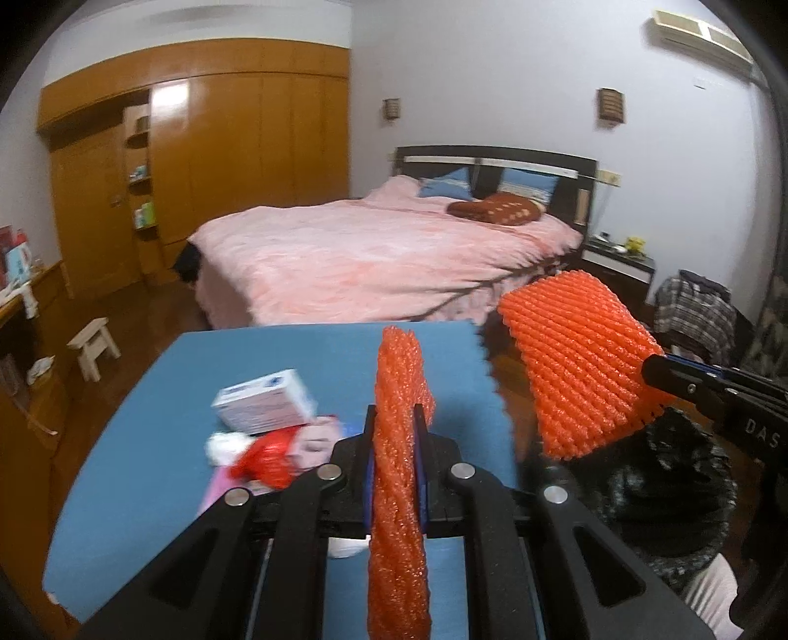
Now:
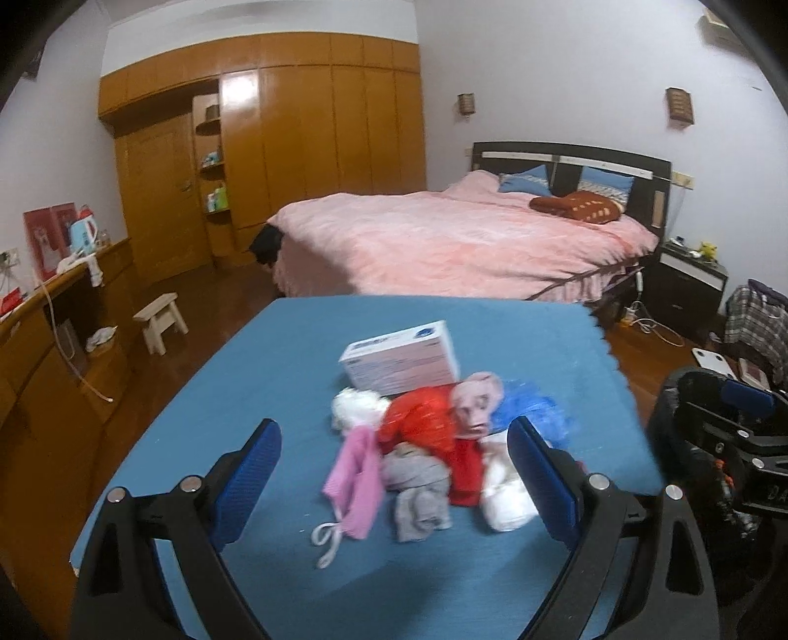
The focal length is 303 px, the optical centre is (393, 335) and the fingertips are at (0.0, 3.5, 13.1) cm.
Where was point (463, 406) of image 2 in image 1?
[291, 454]
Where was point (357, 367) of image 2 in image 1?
[227, 411]
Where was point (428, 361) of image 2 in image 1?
[278, 407]
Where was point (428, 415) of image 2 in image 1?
[267, 460]
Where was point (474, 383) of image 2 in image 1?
[312, 428]
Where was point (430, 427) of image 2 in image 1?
[267, 470]
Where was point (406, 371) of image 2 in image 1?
[264, 415]
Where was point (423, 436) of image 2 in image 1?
[264, 477]
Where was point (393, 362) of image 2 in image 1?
[252, 407]
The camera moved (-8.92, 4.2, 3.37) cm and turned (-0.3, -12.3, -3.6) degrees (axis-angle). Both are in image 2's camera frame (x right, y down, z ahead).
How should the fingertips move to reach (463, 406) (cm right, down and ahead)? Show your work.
Match in image 1: (291, 454)
Lens distortion: too large to triangulate
Estimated depth ≈ 20.8 cm
Right of the camera ≈ 4.9 cm
Down from the camera ≈ 5.1 cm
From the fingertips = (right, down, depth) - fingertips = (4.9, 5.1, 20.8) - (0.0, 3.5, 13.1) = (4.9, 1.6, 7.7) cm
Would the fingertips close on that exact spot? no
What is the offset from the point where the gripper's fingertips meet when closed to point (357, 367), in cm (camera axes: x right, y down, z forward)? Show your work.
Match in image 1: (227, 411)
Lens distortion: too large to triangulate
Estimated depth ≈ 29.6 cm
Right of the camera = (x - centre x) · depth / focal length = (357 - 393) · 29.6 / 303 = -3.5 cm
Down from the camera = (y - centre y) · depth / focal length = (367 - 335) · 29.6 / 303 = 3.1 cm
From the fingertips = (right, down, depth) - fingertips = (-3.5, 3.1, 29.6) - (0.0, 3.5, 13.1) = (-3.5, -0.4, 16.5) cm
Would the fingertips close on that exact spot? no
